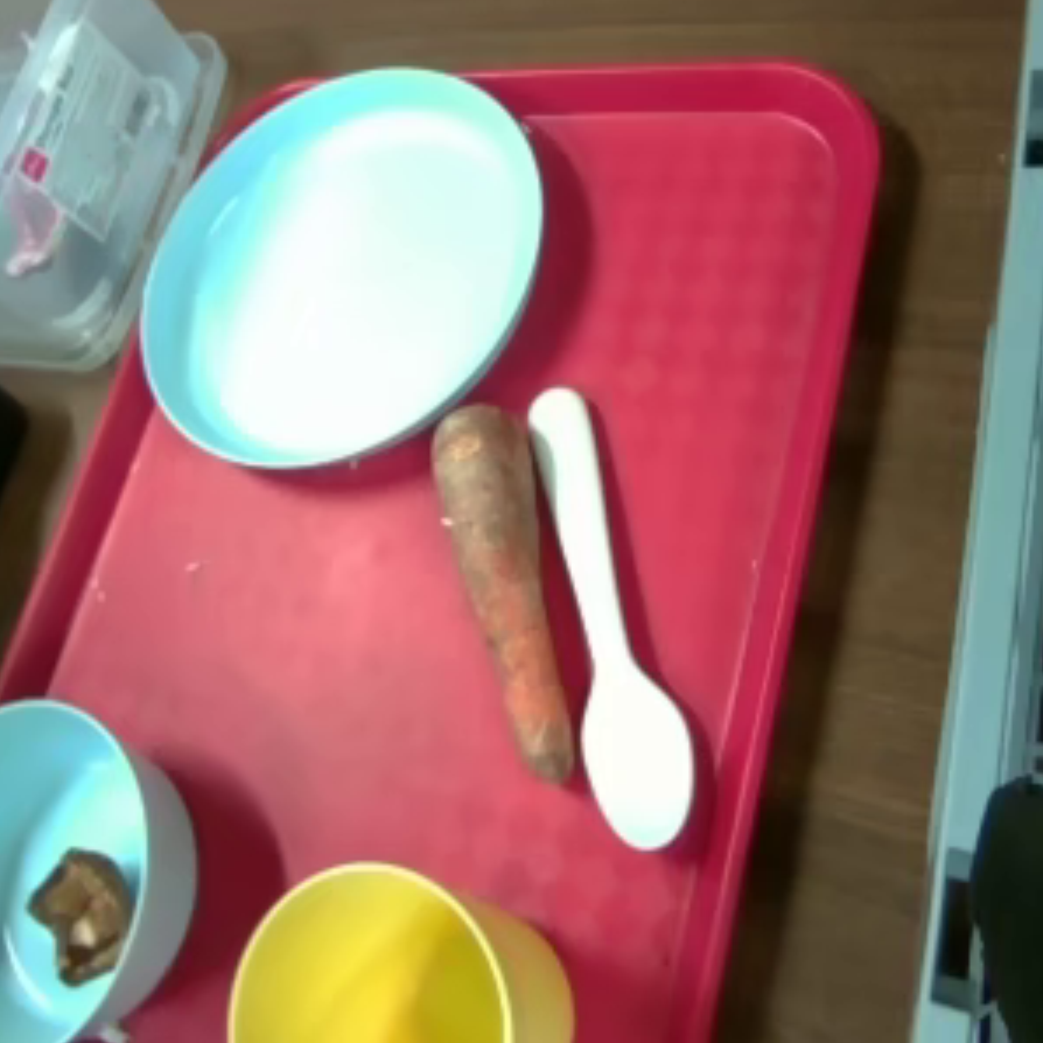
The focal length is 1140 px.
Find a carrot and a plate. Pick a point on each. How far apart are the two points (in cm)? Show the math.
Carrot: at (481, 453), depth ≈ 38.4 cm
Plate: at (348, 257), depth ≈ 48.3 cm
Gap across the image ≈ 9.6 cm
Depth gap = 48.3 - 38.4 = 9.9 cm
Straight-line distance = √(gap across the image² + depth gap²) = √(9.6² + 9.9²) = 13.8 cm
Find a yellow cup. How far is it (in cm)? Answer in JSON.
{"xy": [386, 964], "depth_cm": 31.9}
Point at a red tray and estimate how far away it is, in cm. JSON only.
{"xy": [246, 614], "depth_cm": 43.7}
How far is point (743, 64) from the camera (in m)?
0.42
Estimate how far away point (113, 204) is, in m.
0.52
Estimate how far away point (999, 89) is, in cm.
39.3
